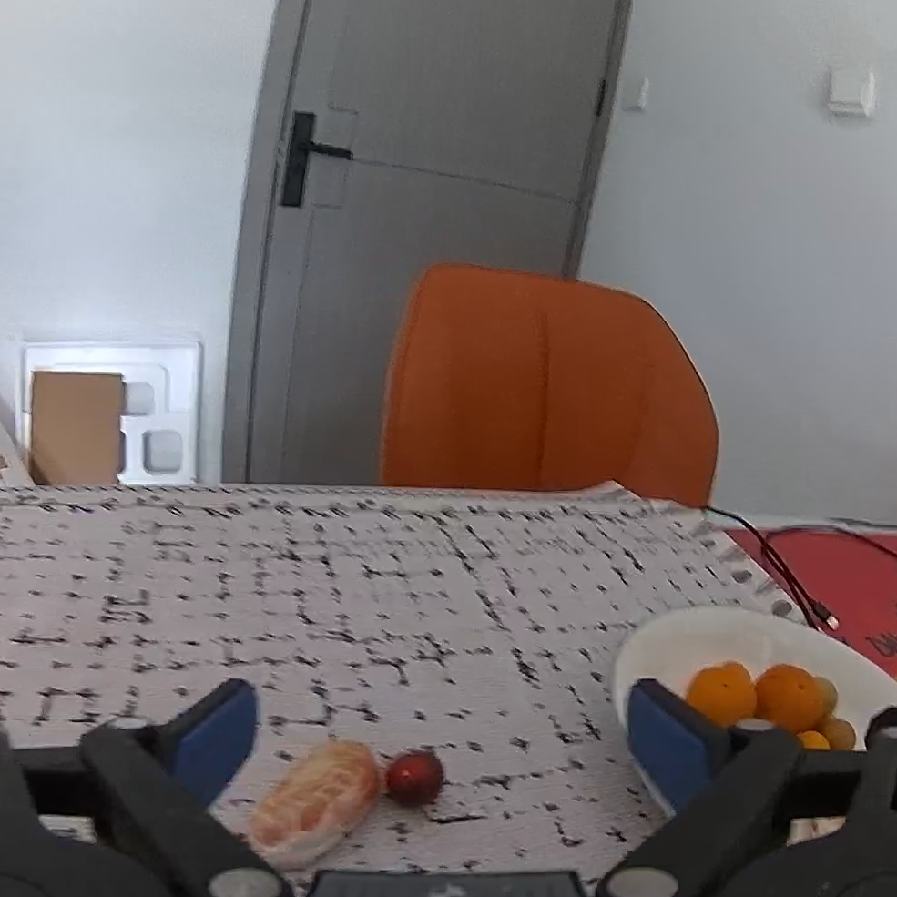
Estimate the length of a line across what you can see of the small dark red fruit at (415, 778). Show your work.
True span ≈ 2.3 cm
Edge pixels: (385, 778), (443, 778)
Span in pixels = 443 - 385 = 58 px
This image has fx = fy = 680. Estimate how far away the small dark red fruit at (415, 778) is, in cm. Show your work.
Depth = focal length * true span / span in pixels = 680 * 2.3 / 58 = 27.0 cm
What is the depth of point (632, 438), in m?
0.869
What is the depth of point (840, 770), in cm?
8.0
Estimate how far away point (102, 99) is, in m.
1.178
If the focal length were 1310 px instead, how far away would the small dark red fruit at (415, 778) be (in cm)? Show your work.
Depth = focal length * true span / span in pixels = 1310 * 2.3 / 58 = 51.9 cm
